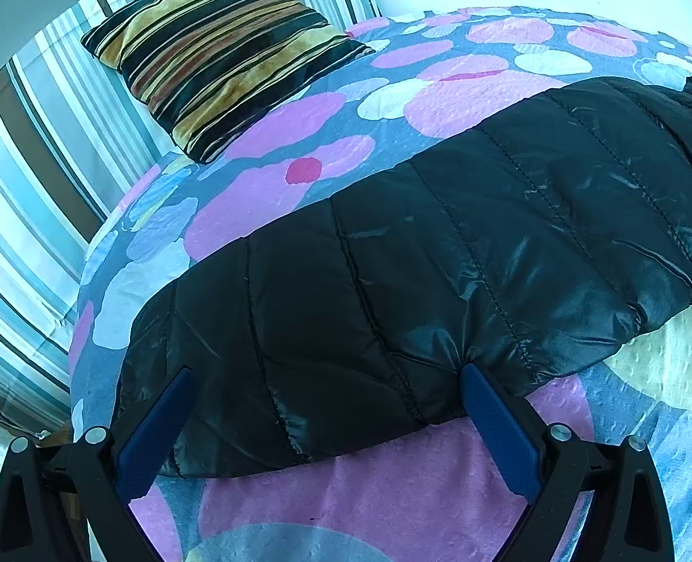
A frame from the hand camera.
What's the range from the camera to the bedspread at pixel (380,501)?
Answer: about 8.8cm
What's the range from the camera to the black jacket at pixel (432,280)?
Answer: about 12.0cm
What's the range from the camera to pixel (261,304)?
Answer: about 13.2cm
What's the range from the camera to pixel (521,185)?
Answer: about 12.7cm
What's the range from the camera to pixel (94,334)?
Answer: about 19.5cm
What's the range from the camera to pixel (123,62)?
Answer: about 32.7cm
